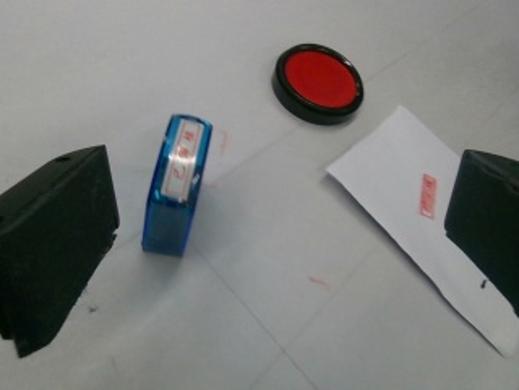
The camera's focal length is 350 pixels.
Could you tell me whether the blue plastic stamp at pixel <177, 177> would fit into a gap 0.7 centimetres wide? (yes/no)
no
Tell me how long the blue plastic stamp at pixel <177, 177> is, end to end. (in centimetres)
6.6 centimetres
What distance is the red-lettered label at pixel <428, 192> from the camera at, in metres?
0.241 metres
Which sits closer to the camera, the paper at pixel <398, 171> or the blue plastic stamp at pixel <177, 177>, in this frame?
the blue plastic stamp
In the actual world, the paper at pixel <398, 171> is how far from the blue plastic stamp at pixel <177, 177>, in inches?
6.6 inches
